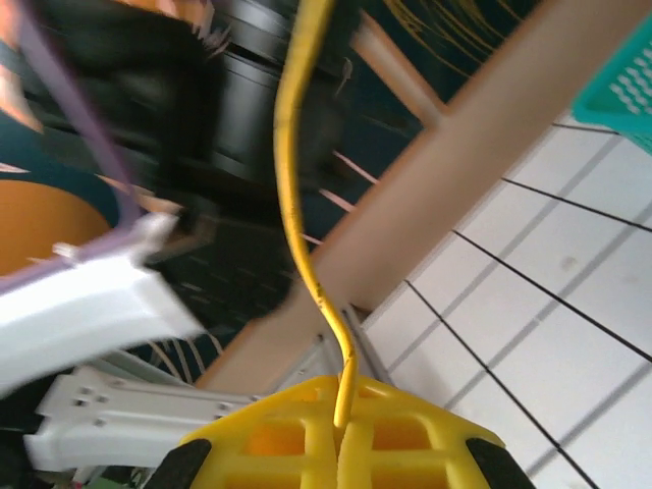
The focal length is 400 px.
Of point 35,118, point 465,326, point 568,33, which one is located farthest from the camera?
point 568,33

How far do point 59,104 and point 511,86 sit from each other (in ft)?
2.004

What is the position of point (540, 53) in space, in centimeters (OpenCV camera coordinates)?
(31.5, -28.7, 58.5)

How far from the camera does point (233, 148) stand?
0.167 meters

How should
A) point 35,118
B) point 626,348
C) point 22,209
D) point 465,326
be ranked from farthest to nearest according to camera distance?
point 22,209 → point 465,326 → point 626,348 → point 35,118

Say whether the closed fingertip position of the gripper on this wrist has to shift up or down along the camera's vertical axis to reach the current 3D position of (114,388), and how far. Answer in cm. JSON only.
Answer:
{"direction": "down", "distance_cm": 7.4}

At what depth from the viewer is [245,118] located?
16.0 centimetres

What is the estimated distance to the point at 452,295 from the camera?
1.673 feet

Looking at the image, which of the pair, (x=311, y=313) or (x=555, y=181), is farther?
(x=311, y=313)

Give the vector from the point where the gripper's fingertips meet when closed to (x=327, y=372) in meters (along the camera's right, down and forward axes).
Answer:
(0.001, 0.151, 0.512)

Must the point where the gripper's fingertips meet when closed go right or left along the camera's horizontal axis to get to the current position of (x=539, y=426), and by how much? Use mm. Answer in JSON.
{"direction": "right", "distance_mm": 182}

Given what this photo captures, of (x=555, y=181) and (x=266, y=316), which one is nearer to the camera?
(x=266, y=316)

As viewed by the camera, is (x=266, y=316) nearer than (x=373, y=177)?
Yes

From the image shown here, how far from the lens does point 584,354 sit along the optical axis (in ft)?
1.151

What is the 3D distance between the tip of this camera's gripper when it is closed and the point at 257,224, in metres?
0.100

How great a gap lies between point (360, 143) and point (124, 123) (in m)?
0.459

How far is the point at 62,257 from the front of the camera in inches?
8.82

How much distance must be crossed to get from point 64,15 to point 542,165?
0.542 metres

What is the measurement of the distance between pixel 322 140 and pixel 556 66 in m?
0.590

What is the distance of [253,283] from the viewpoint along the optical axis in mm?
192

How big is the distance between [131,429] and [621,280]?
0.430 metres

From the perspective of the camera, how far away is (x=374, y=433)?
0.069 meters

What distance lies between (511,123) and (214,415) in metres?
0.573

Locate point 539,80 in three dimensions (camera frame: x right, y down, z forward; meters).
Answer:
(0.320, -0.251, 0.597)

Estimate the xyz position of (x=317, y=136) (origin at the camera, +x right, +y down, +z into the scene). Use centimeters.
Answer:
(-0.4, -4.7, 16.9)

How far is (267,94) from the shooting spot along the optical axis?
153mm

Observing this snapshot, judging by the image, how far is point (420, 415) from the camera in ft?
0.229
